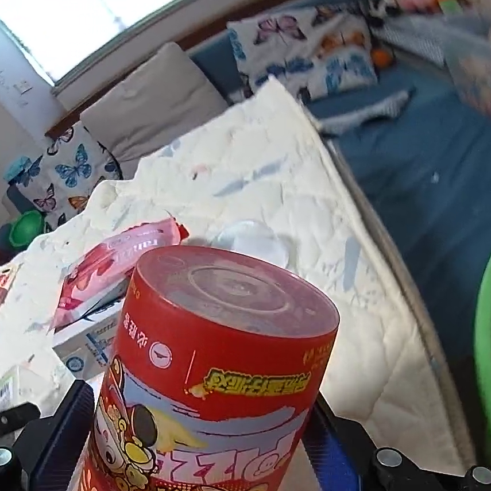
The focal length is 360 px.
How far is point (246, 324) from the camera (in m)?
0.08
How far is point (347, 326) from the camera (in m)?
0.21
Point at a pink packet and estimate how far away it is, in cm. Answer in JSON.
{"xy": [103, 272], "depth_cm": 28.2}
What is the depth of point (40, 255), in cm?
66.4
